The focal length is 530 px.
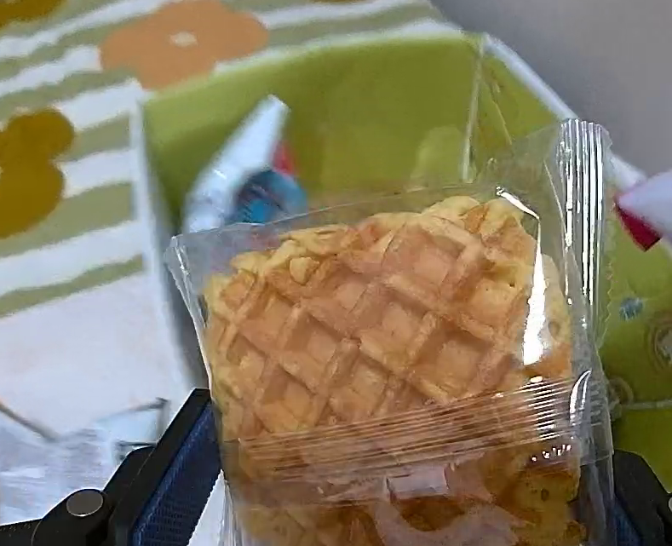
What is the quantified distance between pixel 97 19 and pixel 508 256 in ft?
3.411

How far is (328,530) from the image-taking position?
0.328 feet

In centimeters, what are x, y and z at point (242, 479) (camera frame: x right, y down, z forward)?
(-2.1, 4.4, 10.5)

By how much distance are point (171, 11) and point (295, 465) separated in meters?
1.003

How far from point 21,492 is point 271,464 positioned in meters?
0.194

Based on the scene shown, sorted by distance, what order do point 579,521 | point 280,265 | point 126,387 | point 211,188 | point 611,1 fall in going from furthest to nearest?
point 611,1, point 126,387, point 211,188, point 280,265, point 579,521

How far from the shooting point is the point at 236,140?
273 mm

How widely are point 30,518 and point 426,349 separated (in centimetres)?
23.3

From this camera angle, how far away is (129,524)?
0.074m

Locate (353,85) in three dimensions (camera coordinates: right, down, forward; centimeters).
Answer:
(1.1, -12.9, 34.7)

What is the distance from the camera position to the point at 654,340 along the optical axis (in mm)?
264

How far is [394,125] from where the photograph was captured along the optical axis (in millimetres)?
378

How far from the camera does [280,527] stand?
0.104m

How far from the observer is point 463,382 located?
0.305 ft

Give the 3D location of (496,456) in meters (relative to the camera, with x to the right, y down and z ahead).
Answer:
(0.029, 0.034, 0.090)

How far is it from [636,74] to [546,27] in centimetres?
24.3

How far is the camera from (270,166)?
26.5 cm

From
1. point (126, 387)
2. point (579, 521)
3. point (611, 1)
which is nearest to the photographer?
point (579, 521)

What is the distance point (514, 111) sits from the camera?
34.7cm

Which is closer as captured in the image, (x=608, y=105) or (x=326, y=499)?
(x=326, y=499)

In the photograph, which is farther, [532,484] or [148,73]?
[148,73]

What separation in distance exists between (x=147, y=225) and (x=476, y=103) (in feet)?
0.874
